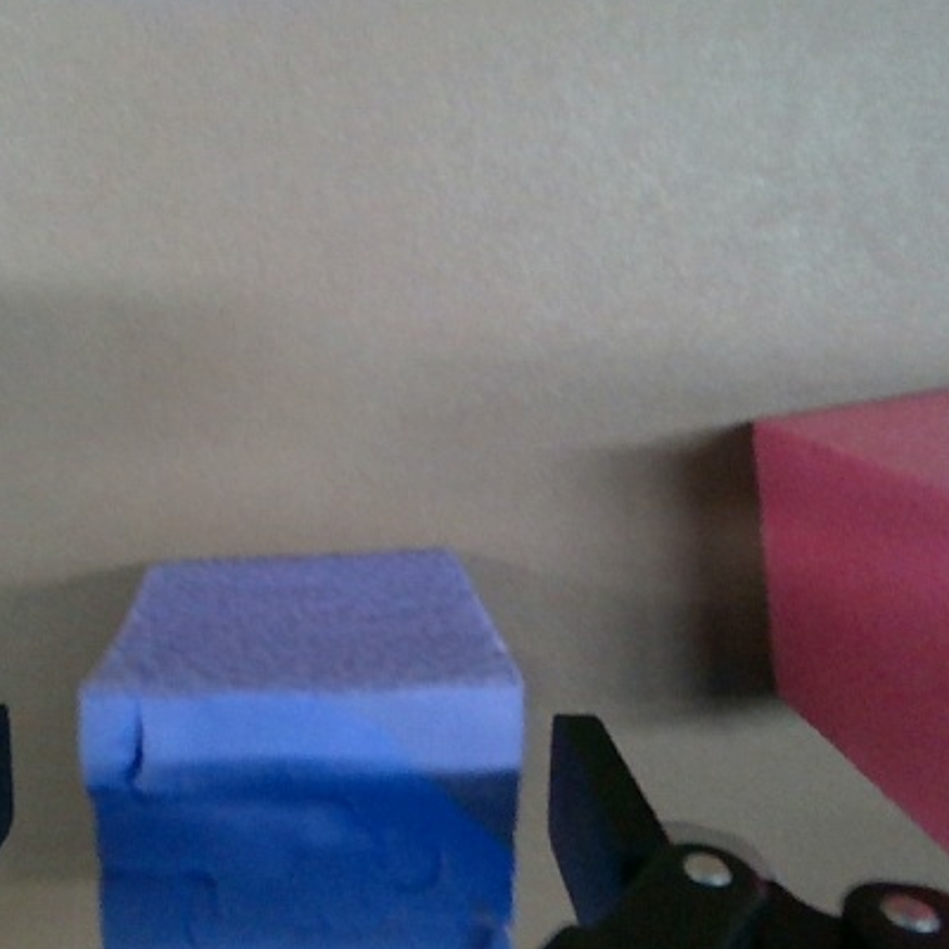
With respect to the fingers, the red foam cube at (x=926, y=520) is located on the right.
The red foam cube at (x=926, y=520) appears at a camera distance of 5 in.
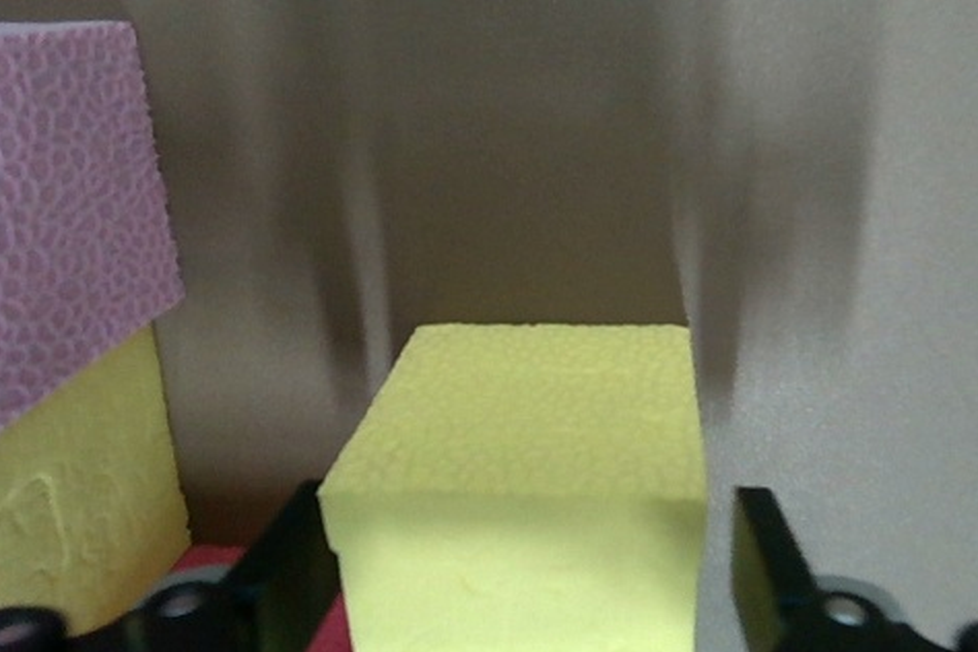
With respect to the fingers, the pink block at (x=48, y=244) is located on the left.
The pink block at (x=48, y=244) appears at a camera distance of 5 in.
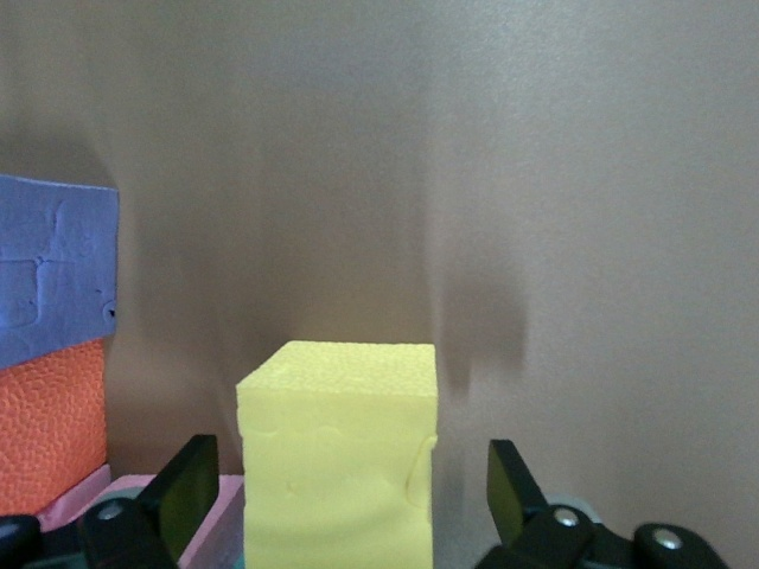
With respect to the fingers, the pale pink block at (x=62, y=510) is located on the left.
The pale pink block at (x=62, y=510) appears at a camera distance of 7 in.
